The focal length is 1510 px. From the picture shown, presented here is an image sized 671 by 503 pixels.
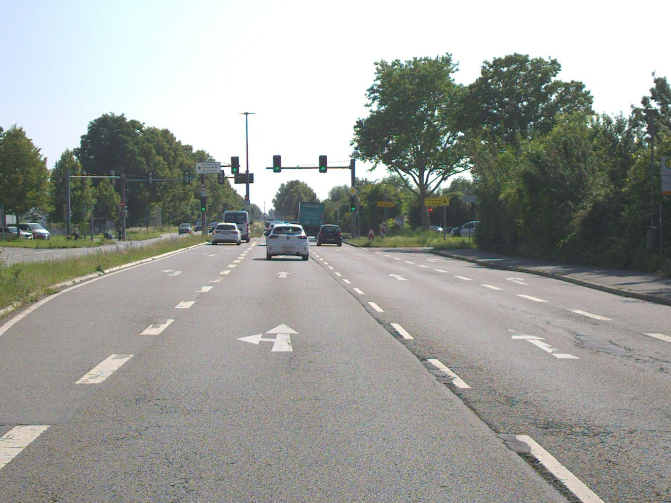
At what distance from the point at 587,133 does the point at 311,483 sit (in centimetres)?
5177

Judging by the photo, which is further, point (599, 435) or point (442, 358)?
point (442, 358)

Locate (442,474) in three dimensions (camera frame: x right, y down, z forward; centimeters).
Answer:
(67, 139, 954)

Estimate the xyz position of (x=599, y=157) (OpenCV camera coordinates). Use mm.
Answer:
(10136, -3579, 58189)

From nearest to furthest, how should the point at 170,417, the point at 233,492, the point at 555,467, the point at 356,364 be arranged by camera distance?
the point at 233,492
the point at 555,467
the point at 170,417
the point at 356,364

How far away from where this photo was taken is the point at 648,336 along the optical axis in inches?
831

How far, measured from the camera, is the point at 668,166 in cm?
4885

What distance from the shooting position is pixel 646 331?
2216cm

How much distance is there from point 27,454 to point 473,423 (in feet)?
11.7

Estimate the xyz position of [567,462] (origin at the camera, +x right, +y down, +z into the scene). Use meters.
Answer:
(1.54, 1.39, 10.09)

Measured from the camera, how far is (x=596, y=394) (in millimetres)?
14093

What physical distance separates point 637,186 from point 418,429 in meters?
40.0

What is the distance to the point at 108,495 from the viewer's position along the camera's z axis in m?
8.86

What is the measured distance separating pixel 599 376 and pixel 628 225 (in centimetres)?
3617

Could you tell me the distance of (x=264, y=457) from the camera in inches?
400

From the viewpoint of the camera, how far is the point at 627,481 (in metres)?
9.34

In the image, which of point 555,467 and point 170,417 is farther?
point 170,417

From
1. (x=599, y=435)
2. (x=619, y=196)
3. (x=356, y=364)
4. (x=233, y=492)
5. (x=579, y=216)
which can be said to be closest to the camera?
(x=233, y=492)

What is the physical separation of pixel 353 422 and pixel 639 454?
2.41 meters

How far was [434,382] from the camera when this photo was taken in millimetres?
14787

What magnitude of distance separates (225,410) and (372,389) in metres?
2.15

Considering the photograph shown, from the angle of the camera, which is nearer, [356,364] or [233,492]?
[233,492]

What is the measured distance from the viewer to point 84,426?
11.6 m
